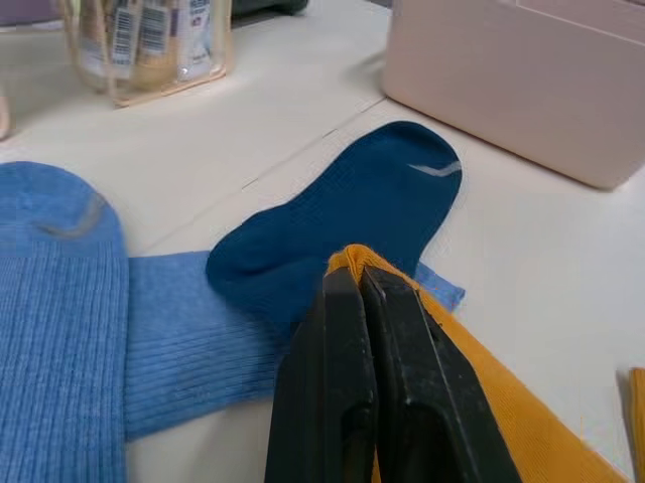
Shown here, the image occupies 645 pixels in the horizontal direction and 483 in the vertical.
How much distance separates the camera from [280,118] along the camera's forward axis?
0.983 feet

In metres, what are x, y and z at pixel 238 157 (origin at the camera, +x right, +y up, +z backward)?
(-0.053, 0.052, -0.253)

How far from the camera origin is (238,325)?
0.518ft

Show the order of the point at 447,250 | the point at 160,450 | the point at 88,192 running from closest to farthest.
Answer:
the point at 160,450 → the point at 88,192 → the point at 447,250

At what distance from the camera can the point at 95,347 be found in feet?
0.450

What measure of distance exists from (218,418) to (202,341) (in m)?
0.029

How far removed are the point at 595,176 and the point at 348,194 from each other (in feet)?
0.665

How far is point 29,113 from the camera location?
0.254 metres

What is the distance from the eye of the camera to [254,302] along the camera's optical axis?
0.151 m

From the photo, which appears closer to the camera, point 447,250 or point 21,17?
point 447,250

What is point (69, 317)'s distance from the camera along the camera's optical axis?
0.142m

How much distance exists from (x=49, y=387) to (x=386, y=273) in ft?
0.374

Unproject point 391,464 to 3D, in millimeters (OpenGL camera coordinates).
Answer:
(11, -34, -60)

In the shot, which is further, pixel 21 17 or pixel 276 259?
pixel 21 17

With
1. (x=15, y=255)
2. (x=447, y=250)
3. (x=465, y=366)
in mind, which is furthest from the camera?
(x=447, y=250)

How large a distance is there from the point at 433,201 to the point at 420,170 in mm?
33

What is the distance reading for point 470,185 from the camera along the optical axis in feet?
0.896

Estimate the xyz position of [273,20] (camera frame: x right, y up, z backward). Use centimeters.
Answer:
(-5.8, 26.1, -47.1)

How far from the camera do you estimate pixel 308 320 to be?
0.234ft

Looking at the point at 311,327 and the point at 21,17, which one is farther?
the point at 21,17

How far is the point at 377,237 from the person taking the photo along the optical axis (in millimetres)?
202

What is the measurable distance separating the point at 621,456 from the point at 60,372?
0.670 ft

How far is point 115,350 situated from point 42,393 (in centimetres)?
2.4
